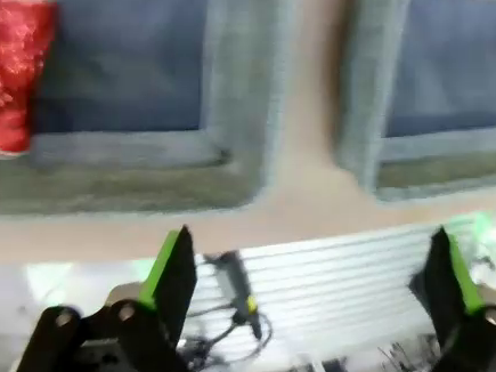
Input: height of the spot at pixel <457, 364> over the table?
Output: ~30.0 centimetres
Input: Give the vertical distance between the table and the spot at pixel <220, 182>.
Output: ~5.3 centimetres
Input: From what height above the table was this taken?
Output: ~33.1 centimetres
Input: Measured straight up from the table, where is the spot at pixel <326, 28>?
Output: ~0.0 centimetres
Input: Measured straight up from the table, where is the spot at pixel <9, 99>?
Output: ~5.2 centimetres
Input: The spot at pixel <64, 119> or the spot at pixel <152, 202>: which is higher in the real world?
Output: The spot at pixel <152, 202>
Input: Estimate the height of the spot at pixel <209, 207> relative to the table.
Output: ~8.7 centimetres
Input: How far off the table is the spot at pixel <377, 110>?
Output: ~7.6 centimetres
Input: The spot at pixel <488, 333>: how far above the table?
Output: ~29.5 centimetres
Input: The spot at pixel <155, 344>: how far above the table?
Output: ~27.1 centimetres
